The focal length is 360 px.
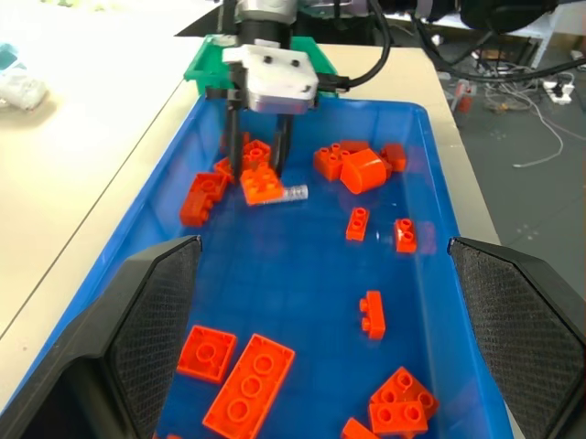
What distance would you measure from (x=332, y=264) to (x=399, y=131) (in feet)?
0.580

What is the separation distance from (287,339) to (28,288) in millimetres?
213

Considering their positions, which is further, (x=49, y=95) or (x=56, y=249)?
(x=49, y=95)

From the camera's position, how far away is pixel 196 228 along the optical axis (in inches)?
12.55

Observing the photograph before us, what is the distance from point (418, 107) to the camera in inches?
14.17

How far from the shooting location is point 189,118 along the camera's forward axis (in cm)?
34.4

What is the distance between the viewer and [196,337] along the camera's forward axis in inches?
9.42

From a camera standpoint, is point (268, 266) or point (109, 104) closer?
point (268, 266)

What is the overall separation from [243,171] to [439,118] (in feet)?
0.899

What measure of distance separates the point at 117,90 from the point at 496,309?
57.5 cm

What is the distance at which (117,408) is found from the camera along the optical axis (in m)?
0.061

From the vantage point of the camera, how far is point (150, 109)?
485mm

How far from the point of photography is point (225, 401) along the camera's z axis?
8.21 inches

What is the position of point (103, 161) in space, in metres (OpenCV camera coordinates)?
(-0.211, -0.069, 0.401)

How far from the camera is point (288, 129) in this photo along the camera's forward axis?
13.14 inches

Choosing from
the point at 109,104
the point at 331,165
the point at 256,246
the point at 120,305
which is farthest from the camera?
the point at 109,104

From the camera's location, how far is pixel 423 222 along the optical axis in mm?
284

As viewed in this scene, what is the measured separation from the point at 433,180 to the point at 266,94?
140 mm

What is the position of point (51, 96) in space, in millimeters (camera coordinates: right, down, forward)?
(-344, -181, 510)

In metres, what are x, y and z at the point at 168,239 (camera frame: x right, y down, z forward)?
(-0.104, 0.014, 0.303)

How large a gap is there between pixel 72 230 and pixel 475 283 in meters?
0.344

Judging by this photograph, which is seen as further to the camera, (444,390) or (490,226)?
(490,226)

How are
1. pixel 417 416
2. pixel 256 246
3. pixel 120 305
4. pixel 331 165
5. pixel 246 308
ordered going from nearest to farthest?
1. pixel 120 305
2. pixel 417 416
3. pixel 246 308
4. pixel 256 246
5. pixel 331 165
